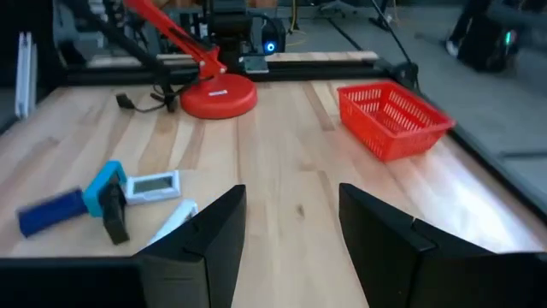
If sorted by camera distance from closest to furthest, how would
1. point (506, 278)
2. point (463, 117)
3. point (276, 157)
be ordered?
point (506, 278) < point (276, 157) < point (463, 117)

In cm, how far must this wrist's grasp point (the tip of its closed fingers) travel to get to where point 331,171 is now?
29.1

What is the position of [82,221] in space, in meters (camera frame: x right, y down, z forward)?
(-0.216, 0.079, 0.315)

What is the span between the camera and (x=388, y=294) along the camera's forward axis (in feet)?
0.233

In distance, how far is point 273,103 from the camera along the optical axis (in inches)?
21.23

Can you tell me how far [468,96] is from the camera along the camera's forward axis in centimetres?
244.7

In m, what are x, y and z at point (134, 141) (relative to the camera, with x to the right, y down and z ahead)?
(-0.216, -0.016, 0.437)

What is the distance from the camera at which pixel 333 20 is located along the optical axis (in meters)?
4.232

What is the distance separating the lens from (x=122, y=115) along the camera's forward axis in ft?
1.628

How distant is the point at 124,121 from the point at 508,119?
268.3 cm

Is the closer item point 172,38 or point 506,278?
point 506,278

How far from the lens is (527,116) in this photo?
2.185 m

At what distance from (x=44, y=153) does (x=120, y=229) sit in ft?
0.757

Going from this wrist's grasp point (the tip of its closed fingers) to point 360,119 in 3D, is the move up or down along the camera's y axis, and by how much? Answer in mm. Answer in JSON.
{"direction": "up", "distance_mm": 68}

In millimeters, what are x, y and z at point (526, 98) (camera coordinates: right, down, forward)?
(2240, -462, 2422)

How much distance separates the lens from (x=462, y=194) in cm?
35.9

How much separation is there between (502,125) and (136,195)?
8.498ft

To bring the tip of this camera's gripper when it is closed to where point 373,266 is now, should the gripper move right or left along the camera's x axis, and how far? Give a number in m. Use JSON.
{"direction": "right", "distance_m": 0.018}

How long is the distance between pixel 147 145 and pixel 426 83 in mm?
2844

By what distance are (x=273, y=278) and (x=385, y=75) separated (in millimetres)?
535

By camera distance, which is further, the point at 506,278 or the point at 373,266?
the point at 373,266

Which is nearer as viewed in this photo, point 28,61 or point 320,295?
point 320,295

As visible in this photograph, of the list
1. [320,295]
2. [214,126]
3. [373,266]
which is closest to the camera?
[373,266]

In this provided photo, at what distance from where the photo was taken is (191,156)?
0.411 metres

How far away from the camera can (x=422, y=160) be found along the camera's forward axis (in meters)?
0.414

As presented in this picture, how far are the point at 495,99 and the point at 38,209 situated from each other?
3.081 meters

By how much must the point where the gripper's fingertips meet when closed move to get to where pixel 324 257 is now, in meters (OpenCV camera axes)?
(0.044, 0.090, 0.178)
